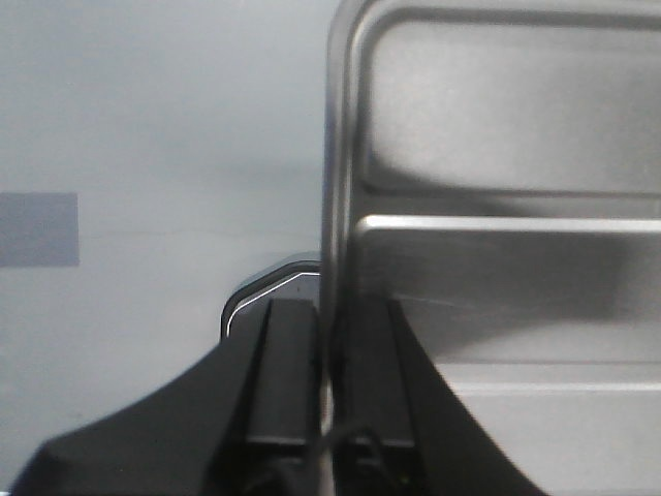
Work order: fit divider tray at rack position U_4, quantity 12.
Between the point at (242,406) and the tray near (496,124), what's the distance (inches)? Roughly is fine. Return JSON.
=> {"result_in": 3}
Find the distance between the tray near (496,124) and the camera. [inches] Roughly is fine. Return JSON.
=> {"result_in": 5}
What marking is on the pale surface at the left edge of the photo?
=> A grey-blue rectangle
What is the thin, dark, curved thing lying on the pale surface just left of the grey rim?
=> It looks like a dark loop or frame with a light edge, partly hidden behind the gripper.
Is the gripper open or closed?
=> The gripper looks closed, or nearly so, with its fingers on either side of the thin grey rim.
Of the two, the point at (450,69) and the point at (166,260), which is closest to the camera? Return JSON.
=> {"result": "point at (450,69)"}
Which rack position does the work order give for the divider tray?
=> The work order gives rack position U_4.
